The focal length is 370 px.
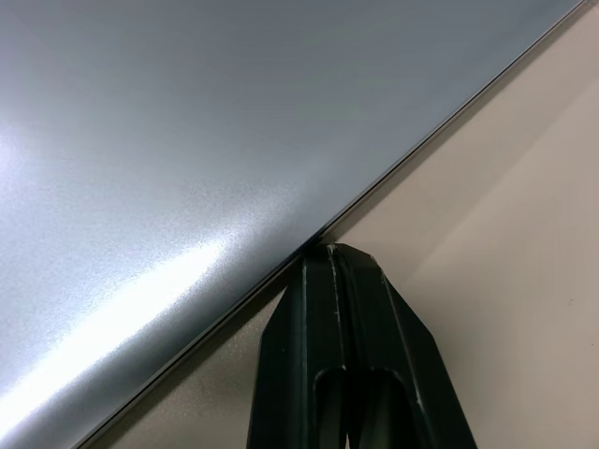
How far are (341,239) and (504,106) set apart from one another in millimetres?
75

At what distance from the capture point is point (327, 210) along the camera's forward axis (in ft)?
0.29

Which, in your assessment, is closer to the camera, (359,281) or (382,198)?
(359,281)

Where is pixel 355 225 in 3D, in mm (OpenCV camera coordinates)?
(16, 1, 104)

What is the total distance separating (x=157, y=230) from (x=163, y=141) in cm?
2.2

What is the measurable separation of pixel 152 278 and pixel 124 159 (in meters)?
0.03

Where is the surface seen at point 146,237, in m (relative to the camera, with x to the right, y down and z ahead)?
(-0.034, 0.003, 0.083)

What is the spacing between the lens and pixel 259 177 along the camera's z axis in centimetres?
8.9

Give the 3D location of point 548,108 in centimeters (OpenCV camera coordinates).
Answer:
(8.8, -4.0, 12.6)

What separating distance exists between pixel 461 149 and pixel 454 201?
17 mm

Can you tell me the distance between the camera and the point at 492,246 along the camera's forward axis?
4.43 inches

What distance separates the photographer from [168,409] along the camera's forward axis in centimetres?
8.5

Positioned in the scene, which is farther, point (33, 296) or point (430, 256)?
point (430, 256)

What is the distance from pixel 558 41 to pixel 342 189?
0.357 ft

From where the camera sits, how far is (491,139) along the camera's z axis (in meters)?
0.12

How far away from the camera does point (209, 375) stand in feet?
0.28

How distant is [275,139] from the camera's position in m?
0.09

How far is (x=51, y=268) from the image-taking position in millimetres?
79

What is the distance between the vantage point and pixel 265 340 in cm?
6.5

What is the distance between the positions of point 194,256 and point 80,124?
0.143ft
